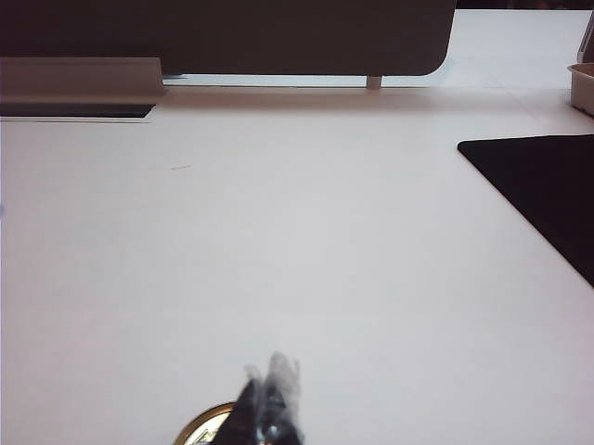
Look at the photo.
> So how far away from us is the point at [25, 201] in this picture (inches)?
Somewhere near 15.8 inches.
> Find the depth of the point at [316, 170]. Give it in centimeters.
The point at [316, 170] sits about 45.7 centimeters away.
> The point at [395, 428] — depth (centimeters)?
That's 22.1 centimeters.
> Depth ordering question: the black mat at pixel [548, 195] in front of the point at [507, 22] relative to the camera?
Yes.
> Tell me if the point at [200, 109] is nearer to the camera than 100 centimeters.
Yes.
